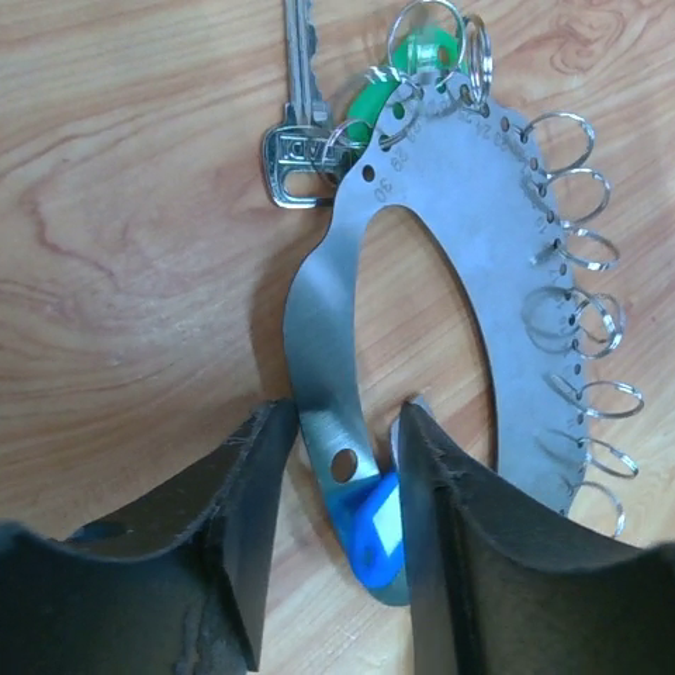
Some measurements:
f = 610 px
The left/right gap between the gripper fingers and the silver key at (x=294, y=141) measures 1.1 cm left.
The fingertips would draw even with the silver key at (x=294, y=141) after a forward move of 5.0 cm.
